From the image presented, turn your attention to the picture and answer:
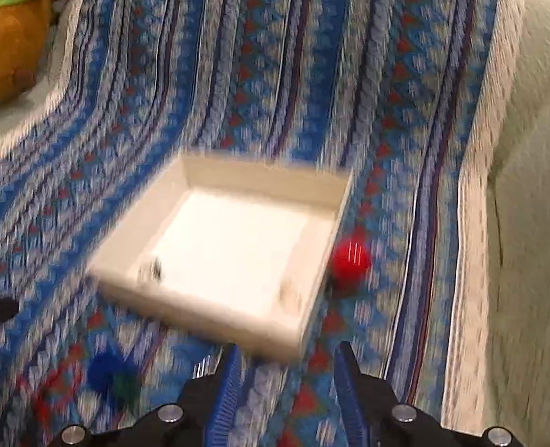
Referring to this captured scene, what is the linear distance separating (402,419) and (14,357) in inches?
14.26

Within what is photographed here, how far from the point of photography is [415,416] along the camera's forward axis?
6.7cm

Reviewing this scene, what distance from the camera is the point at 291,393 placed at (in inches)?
8.60

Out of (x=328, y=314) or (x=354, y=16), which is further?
(x=354, y=16)

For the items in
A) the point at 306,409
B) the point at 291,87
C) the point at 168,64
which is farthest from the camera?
the point at 168,64

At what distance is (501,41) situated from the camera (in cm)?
28.7

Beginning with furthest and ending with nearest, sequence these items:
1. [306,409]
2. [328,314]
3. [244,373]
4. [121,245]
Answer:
[121,245] → [328,314] → [244,373] → [306,409]

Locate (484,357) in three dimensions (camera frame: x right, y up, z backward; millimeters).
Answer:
(179, -107, -220)

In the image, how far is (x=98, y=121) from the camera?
505mm

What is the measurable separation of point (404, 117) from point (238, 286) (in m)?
0.292

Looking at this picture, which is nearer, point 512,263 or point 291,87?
point 512,263

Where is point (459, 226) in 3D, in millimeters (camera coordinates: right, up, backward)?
(205, 3, -325)

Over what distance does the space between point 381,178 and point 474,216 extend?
122mm

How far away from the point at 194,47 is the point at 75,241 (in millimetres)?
321

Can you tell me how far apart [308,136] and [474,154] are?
22.0 centimetres

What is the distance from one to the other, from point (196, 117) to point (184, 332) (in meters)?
0.329

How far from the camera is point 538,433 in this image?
138mm

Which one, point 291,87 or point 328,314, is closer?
point 328,314

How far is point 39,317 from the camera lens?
27.5cm

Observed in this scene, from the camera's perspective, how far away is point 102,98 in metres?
0.507

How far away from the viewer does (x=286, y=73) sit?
0.416m

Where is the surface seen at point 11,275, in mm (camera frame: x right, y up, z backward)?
(-341, -50, -319)

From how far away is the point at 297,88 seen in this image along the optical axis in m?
0.420
